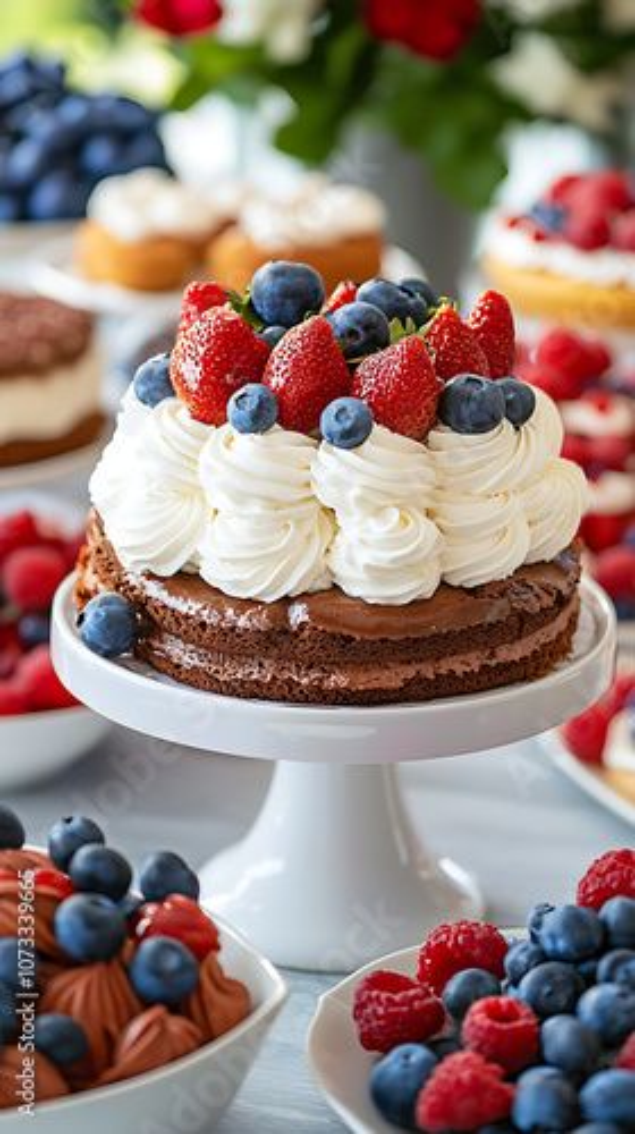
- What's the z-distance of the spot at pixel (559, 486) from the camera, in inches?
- The spot at pixel (559, 486) appears at a camera distance of 37 inches.
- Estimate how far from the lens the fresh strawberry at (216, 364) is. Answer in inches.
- The z-distance from the camera to the fresh strawberry at (216, 364) is 36 inches.
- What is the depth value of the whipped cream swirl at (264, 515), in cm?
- From the lens, the whipped cream swirl at (264, 515) is about 90 centimetres away.
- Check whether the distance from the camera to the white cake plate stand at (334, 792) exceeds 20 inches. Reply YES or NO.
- YES
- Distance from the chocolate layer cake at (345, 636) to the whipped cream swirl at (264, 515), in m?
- The actual distance between the whipped cream swirl at (264, 515) and the chocolate layer cake at (345, 636) is close to 0.05 metres.
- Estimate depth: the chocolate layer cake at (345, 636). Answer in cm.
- The estimated depth of the chocolate layer cake at (345, 636) from the camera is 90 centimetres.
